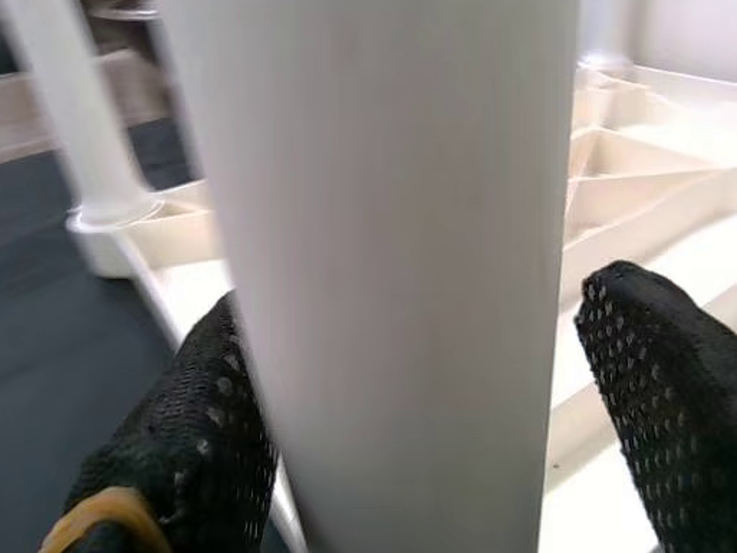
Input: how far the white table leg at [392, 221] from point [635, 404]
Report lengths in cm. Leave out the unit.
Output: 4.7
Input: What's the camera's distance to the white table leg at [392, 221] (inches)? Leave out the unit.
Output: 2.1
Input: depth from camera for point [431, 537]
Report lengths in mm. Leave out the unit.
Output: 72
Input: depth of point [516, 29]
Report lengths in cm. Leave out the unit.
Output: 5.3
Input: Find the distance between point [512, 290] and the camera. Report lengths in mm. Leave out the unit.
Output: 60
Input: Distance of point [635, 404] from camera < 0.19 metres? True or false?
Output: true
